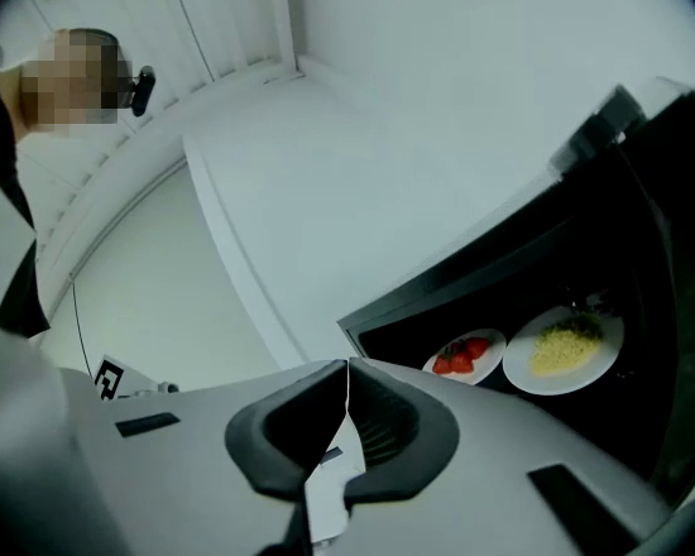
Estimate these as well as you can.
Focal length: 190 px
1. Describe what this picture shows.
A wide-angle view past a dark gripper shows two white plates of food, one with red strawberries and one with yellow food, on a dark surface in a white room, with a person at the upper left.
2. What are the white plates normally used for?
Serving or holding food.
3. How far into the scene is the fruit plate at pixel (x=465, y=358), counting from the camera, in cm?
The fruit plate at pixel (x=465, y=358) lies at roughly 23.8 cm from the camera.
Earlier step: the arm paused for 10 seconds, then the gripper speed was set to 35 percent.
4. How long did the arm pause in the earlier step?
10 seconds
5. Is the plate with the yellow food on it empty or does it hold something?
It holds a pile of yellow food.
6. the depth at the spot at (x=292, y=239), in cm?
The spot at (x=292, y=239) has a depth from the camera of 77.6 cm.
